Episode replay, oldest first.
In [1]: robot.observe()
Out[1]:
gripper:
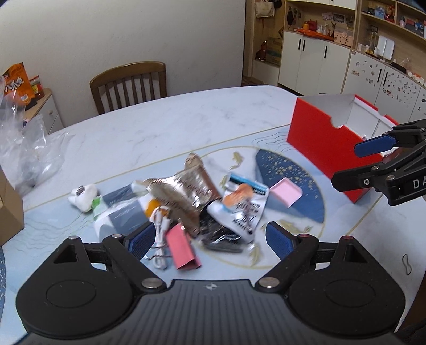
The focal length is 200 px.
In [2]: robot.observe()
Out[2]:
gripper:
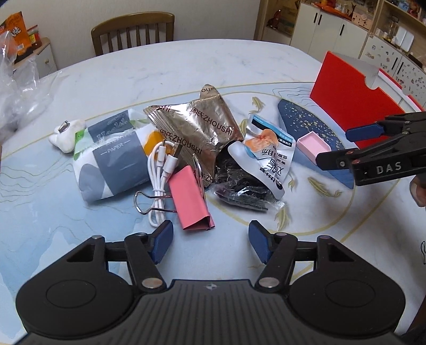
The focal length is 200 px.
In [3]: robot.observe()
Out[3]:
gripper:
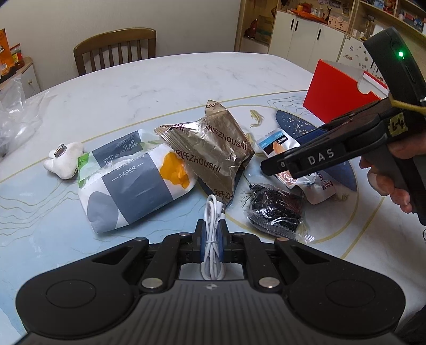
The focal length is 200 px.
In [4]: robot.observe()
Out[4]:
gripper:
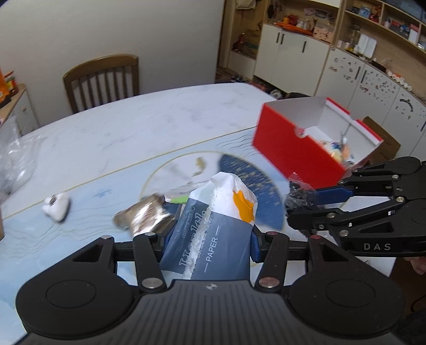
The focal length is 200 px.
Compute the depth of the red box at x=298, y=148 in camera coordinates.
33.0 cm
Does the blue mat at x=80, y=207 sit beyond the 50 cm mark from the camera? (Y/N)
N
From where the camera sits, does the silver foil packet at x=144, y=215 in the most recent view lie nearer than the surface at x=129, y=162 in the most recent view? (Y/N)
Y
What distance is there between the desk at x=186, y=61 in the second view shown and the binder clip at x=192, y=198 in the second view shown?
34.9 cm
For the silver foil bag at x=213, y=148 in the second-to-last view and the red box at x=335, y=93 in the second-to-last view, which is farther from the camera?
the red box
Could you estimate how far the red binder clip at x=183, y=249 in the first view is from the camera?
21.1 cm
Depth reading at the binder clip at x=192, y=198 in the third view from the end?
15.7 cm
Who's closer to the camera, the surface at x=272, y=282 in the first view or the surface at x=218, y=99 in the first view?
the surface at x=272, y=282 in the first view
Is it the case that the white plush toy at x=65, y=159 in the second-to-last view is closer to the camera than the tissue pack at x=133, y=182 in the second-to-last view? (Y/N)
N
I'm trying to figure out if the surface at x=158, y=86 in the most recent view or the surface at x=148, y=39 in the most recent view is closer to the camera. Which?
the surface at x=148, y=39 in the most recent view
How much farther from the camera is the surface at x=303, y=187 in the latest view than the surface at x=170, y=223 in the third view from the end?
5.4 cm
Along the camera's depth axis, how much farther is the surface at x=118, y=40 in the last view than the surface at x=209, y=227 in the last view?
72.1 cm
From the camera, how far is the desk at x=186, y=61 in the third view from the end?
37.7 cm
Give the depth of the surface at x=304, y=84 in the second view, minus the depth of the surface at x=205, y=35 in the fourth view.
-71.3 cm
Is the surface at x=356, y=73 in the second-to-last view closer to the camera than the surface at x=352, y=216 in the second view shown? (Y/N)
N
